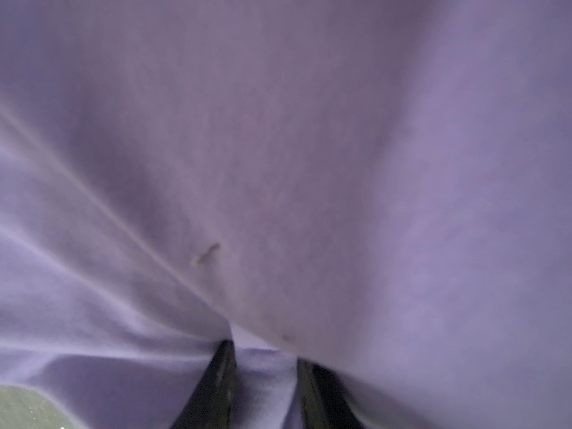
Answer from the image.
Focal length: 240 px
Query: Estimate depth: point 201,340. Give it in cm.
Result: 9.2 cm.
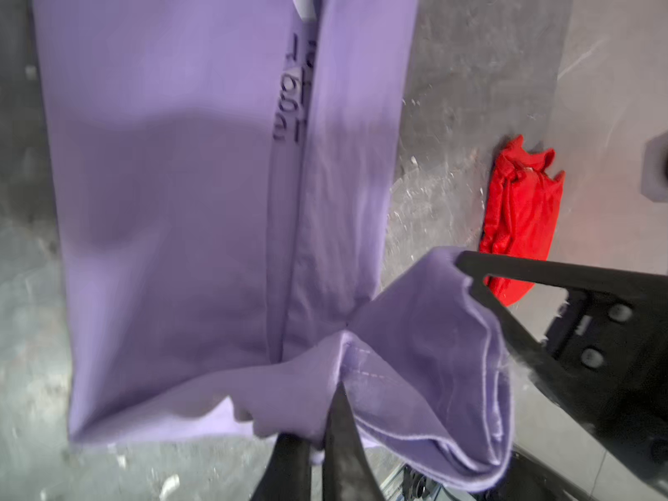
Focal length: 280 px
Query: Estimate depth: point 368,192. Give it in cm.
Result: 22.8 cm.
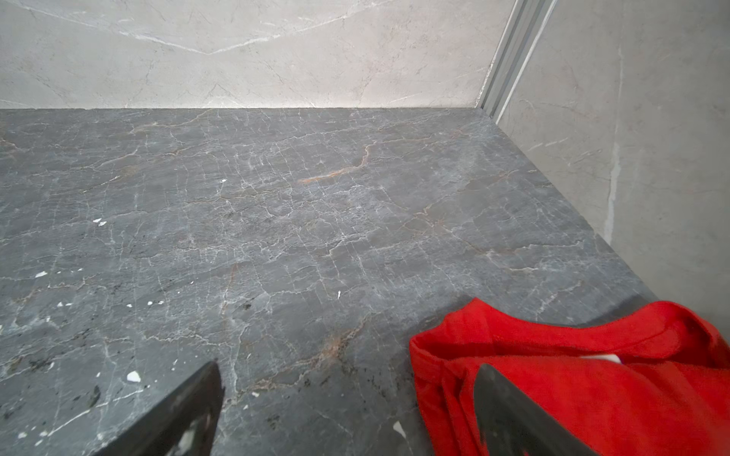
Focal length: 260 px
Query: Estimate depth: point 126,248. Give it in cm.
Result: 21.4 cm.
